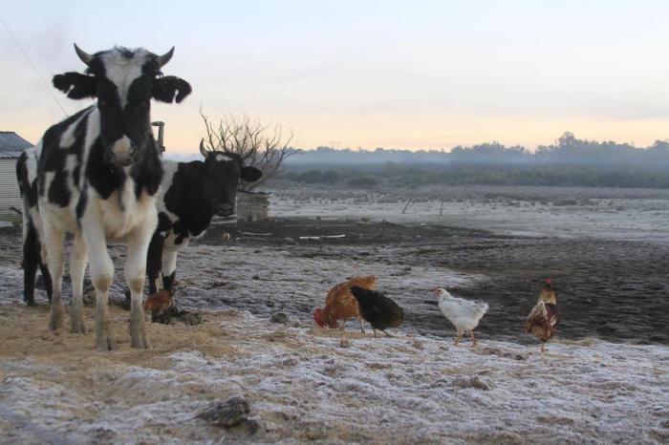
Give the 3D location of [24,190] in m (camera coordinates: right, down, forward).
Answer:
(-3.92, -0.40, 9.60)

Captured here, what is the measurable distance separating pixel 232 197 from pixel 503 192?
61.2 metres

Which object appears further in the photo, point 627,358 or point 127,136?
point 627,358

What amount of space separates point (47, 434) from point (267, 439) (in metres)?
1.38

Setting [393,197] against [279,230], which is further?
[393,197]

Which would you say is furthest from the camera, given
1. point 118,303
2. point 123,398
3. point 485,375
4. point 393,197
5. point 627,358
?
point 393,197

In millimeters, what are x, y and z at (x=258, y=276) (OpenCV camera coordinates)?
(-1398, 994, 13977)

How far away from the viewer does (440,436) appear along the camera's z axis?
4906 millimetres

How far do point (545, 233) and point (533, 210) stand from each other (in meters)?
15.3

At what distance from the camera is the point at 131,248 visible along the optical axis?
7.39 m

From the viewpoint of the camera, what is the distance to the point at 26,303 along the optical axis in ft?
32.6

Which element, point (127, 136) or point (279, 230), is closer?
point (127, 136)

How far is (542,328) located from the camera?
8422mm

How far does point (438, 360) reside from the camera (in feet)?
23.2

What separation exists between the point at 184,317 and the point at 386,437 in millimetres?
4714

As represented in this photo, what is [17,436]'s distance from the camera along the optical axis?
4.72 m

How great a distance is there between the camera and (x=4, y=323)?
8508mm

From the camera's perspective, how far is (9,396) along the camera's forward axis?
5352mm

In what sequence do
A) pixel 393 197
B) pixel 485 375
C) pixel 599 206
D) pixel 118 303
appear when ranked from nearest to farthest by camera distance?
1. pixel 485 375
2. pixel 118 303
3. pixel 599 206
4. pixel 393 197

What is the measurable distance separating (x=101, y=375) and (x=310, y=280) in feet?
27.5

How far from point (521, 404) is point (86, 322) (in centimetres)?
526

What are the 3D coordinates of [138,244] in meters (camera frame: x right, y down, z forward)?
(-1.90, 0.22, 7.35)

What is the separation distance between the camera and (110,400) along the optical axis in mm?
5391
